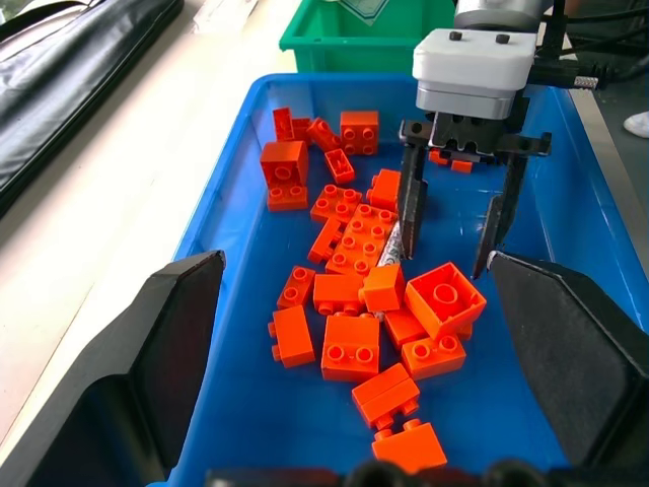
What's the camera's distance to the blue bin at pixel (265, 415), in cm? roughly 20.7 centimetres
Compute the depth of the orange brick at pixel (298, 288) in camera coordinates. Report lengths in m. roughly 0.241 metres
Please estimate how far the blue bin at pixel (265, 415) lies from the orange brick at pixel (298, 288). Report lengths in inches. roughly 2.9 inches
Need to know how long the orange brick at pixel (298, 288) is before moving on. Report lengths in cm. roughly 2.5 centimetres
